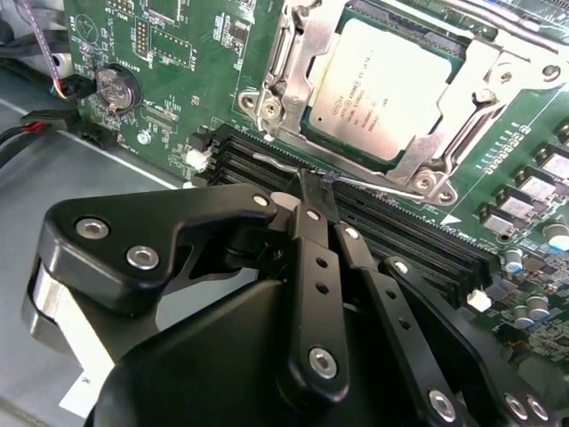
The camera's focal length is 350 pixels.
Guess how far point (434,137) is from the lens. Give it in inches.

5.1 in

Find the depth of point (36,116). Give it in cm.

18.6 cm

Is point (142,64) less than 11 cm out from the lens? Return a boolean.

false

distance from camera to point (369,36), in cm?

11.6 cm

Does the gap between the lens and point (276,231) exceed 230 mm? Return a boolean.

false

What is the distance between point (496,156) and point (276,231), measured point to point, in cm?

8.9 cm

